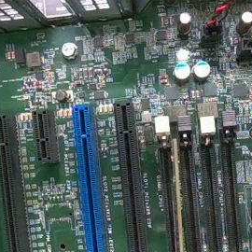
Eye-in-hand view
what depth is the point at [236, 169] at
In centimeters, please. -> 17.8 cm
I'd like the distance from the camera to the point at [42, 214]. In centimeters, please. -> 19.2 cm
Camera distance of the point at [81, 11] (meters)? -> 0.182 m
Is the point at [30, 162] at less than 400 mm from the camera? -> Yes
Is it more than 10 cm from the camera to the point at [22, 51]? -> Yes
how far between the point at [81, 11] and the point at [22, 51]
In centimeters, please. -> 3.8 cm
